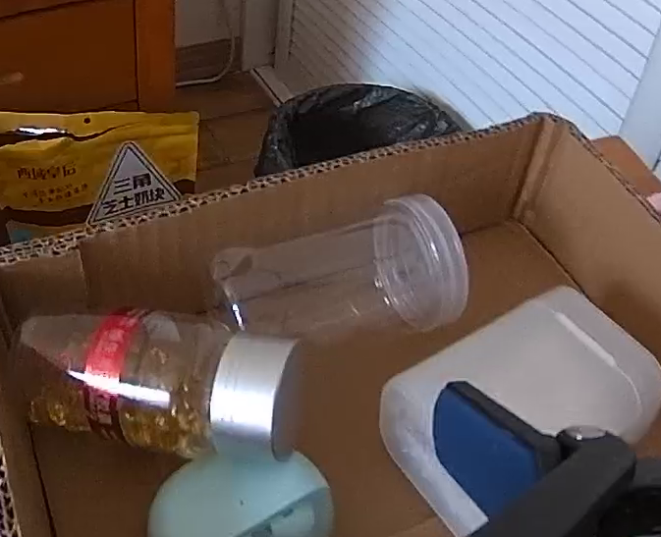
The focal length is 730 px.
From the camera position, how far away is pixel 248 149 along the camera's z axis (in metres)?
1.244

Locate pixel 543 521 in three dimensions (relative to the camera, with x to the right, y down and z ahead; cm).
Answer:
(2.5, 2.9, 7.8)

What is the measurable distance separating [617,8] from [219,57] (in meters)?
0.862

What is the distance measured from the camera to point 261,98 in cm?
134.7

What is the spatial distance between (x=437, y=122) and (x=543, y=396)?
0.718 metres

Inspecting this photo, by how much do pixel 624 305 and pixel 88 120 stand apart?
649 mm

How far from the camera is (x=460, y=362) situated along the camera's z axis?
0.792 feet

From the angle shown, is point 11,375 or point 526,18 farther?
point 526,18

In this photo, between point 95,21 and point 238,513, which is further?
point 95,21

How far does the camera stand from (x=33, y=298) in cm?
24.2

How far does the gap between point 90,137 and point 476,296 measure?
0.587 meters

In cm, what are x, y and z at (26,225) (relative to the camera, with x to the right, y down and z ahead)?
(-36.5, -5.0, 82.6)

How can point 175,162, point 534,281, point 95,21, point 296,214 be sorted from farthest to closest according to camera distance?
point 175,162
point 95,21
point 534,281
point 296,214

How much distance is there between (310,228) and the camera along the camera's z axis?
280 mm

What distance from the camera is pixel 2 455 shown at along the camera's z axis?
180 millimetres

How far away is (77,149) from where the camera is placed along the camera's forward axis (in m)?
0.779

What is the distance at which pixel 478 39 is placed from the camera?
0.858 metres

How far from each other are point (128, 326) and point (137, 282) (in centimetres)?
4.3

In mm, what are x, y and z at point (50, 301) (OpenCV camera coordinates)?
(-99, 13, 247)

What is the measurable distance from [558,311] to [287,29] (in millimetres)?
1140

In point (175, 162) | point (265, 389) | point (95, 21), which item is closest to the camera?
point (265, 389)

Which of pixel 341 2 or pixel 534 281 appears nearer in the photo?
pixel 534 281

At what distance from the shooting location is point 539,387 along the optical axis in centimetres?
23.4
